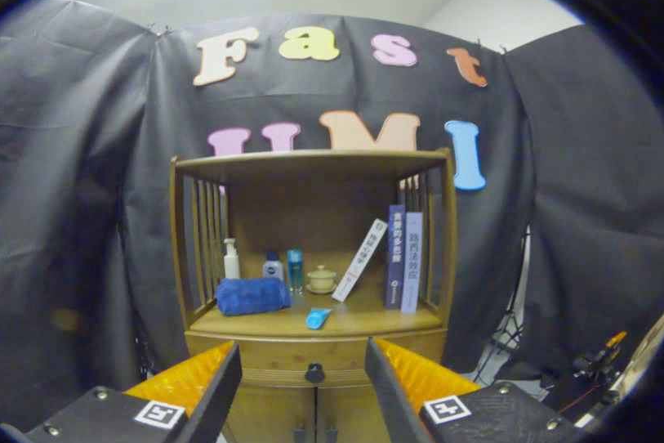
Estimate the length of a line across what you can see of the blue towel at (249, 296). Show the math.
Actual size: about 17.1 cm
Edges: (216, 297), (289, 295)
Apparent size = sqrt((289 - 216)^2 + (297 - 295)^2) = 73 px
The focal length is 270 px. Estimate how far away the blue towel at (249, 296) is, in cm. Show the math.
Distance = focal length * actual size / apparent size = 270 * 17.1 / 73 = 63.2 cm
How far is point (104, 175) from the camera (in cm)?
64.2
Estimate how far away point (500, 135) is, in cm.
78.7
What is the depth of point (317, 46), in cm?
74.2
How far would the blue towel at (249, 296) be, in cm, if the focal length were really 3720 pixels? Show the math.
Distance = focal length * actual size / apparent size = 3720 * 17.1 / 73 = 871.4 cm
